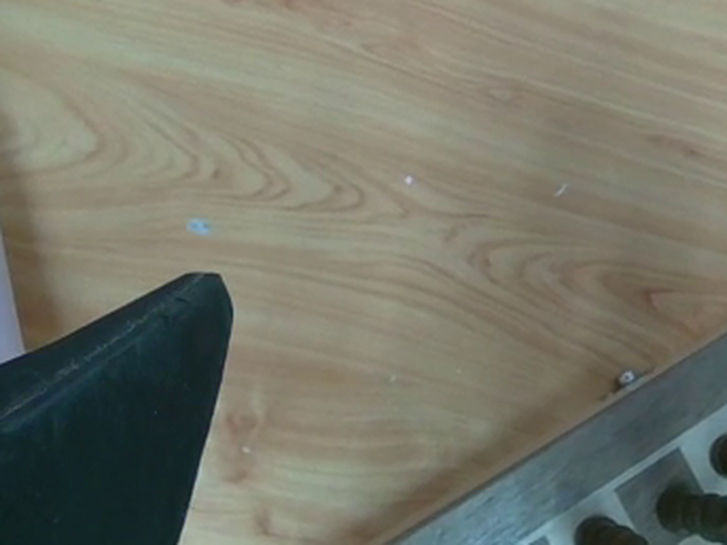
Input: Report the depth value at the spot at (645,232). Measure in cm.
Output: I'd estimate 37.6cm.
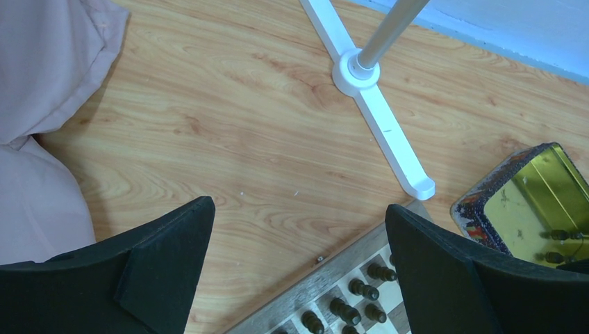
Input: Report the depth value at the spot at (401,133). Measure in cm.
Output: I'd estimate 38.9cm.
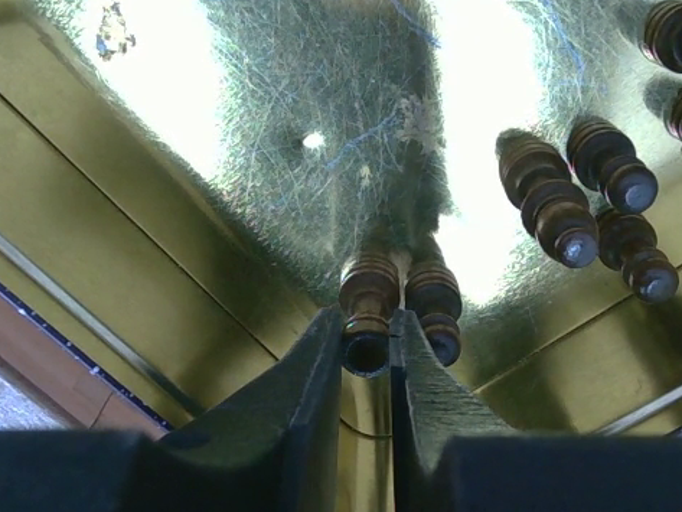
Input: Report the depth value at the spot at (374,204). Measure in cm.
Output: I'd estimate 16.2cm.
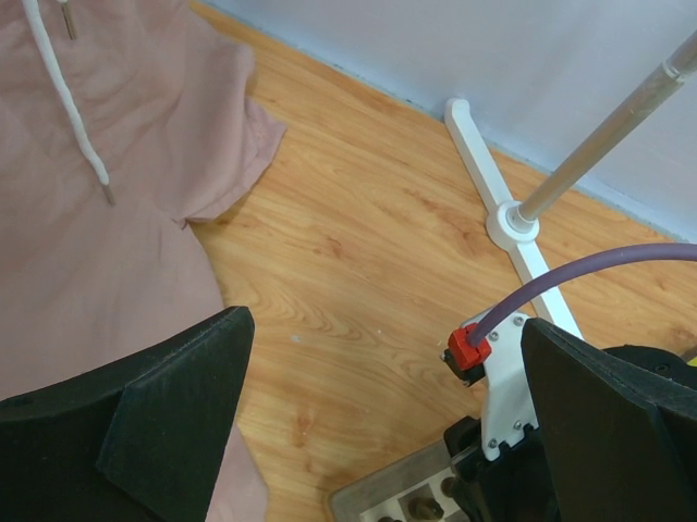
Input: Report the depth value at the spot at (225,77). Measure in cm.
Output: I'd estimate 50.7cm.
